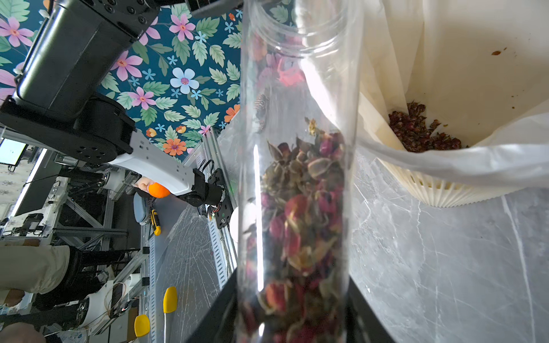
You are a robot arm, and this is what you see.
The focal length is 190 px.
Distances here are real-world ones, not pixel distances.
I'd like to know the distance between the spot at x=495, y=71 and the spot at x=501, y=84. As the crow flies, the spot at x=495, y=71 to the spot at x=501, y=84 is 0.7 inches.
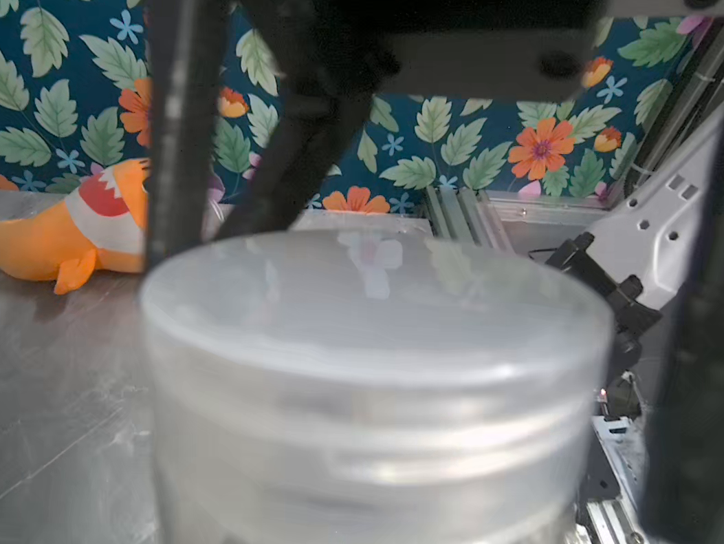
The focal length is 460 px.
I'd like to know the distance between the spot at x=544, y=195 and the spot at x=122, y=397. As the crow flies, the spot at x=544, y=195 to the spot at x=122, y=397 is 24.0 inches.
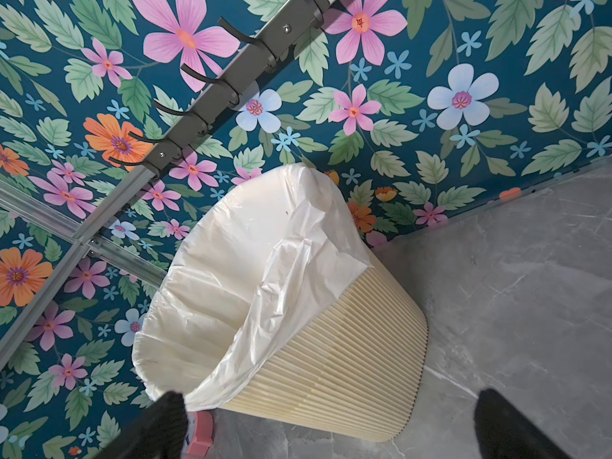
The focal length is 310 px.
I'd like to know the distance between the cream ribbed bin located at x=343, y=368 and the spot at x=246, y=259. As the crow flies, the cream ribbed bin located at x=343, y=368 to the spot at x=246, y=259 is 9.0 inches.
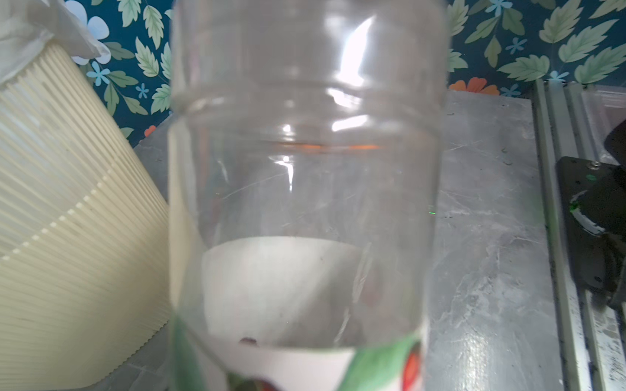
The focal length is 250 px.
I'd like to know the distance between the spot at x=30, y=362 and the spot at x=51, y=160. As the crow flies, the spot at x=30, y=362 to the spot at x=51, y=160 is 7.0 inches.
